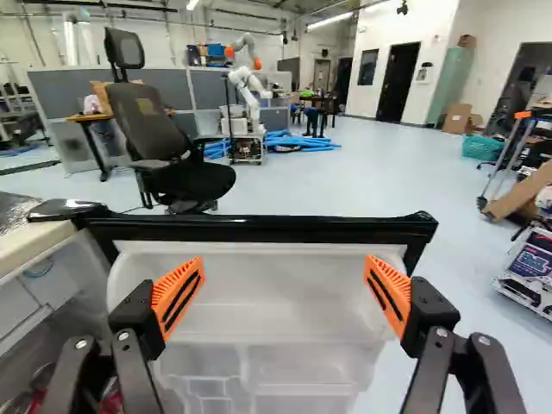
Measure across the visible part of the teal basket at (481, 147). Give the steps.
Real size ≈ 34.5 cm
Edge pixels: (478, 159), (484, 137)
Size in pixels = √((484 - 478)² + (159 - 137)²) = 23 px
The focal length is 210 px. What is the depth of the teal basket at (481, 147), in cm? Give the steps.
Depth = focal length · real size / size in pixels = 210 · 34.5 / 23 = 315.0 cm
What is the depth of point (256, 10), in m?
6.844
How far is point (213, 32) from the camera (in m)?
6.780
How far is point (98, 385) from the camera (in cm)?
9.8
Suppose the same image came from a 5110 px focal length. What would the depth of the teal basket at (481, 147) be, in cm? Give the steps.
Depth = focal length · real size / size in pixels = 5110 · 34.5 / 23 = 7665.0 cm
